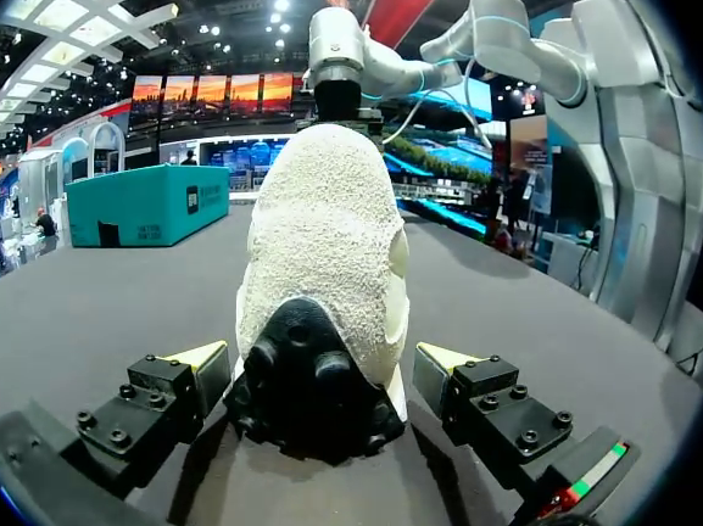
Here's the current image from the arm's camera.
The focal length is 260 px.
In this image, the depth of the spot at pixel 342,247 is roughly 6.9 cm.
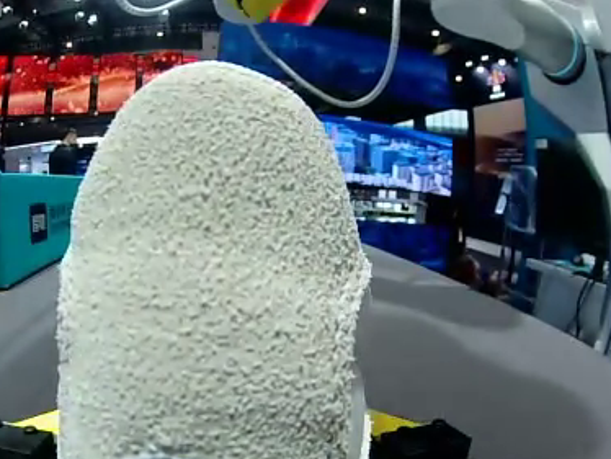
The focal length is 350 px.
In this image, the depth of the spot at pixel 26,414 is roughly 11.0 cm.
